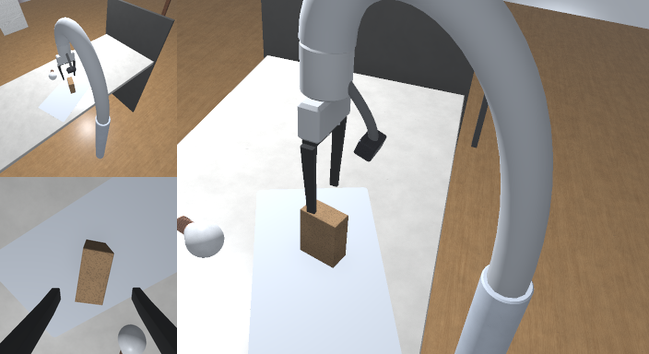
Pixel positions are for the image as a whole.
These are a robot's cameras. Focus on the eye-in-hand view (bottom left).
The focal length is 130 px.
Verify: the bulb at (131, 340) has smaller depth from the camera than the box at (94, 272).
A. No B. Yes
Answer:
A. No
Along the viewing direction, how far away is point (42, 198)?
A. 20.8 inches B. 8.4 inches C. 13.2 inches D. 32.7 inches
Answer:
B. 8.4 inches
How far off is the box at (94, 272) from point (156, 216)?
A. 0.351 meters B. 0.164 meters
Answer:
B. 0.164 meters
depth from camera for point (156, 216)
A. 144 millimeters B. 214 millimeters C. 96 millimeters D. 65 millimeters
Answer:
B. 214 millimeters
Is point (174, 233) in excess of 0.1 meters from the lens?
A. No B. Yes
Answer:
B. Yes
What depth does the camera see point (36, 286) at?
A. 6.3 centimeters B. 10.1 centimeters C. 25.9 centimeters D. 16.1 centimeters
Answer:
C. 25.9 centimeters
